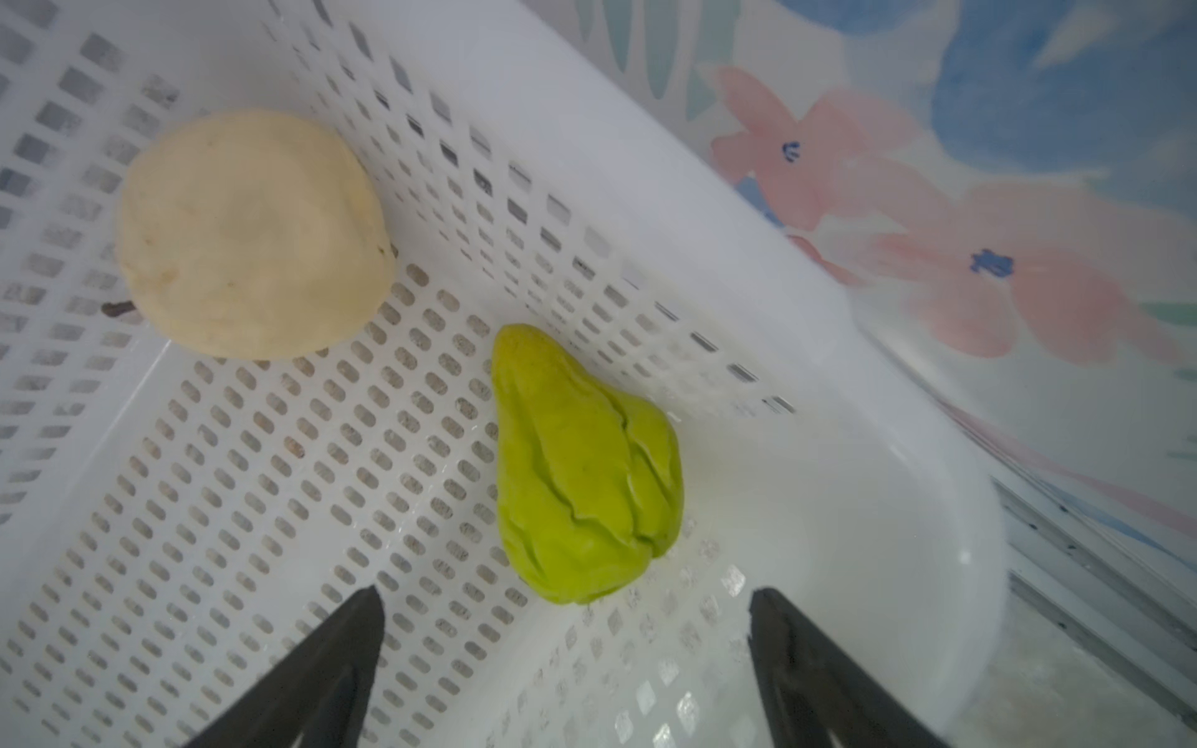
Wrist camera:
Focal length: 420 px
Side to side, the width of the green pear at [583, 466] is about 6.0 cm.
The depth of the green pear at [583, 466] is 12.5 cm.
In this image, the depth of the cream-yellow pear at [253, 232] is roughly 11.8 cm.
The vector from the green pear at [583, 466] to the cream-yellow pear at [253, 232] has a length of 11.3 cm.
